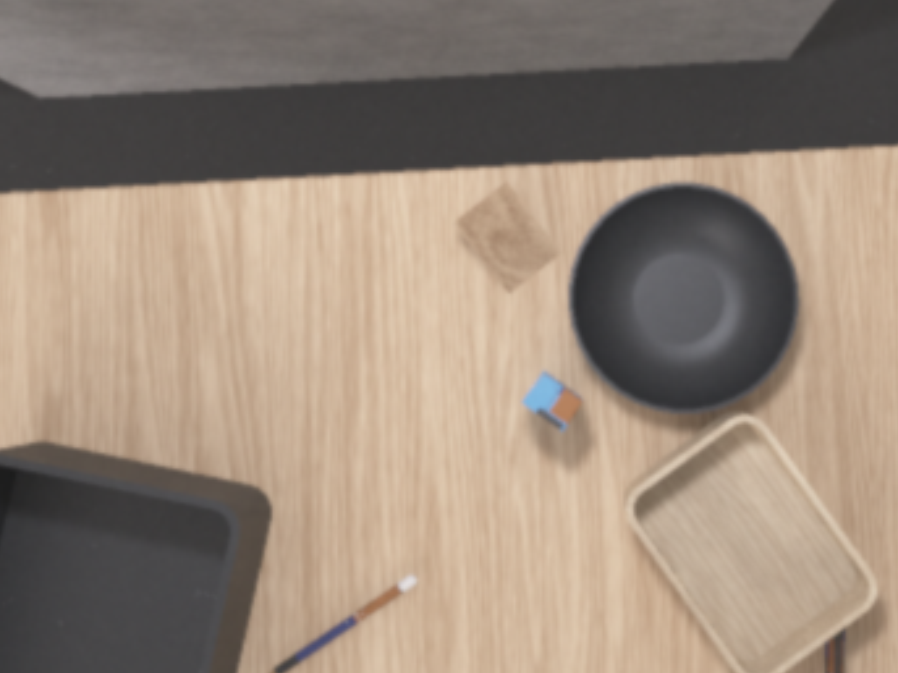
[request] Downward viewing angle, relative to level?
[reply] 85°
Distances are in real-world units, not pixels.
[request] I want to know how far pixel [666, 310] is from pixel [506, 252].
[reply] 12.2 cm
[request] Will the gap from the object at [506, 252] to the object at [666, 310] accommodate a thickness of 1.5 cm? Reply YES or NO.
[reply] YES
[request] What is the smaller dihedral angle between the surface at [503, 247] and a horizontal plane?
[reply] 36°
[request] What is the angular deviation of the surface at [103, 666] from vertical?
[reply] 90°
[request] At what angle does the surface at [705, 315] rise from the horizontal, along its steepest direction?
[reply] 0°
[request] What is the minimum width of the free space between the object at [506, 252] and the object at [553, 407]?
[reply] 6.0 cm
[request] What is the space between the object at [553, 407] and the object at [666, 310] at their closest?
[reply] 1.9 cm
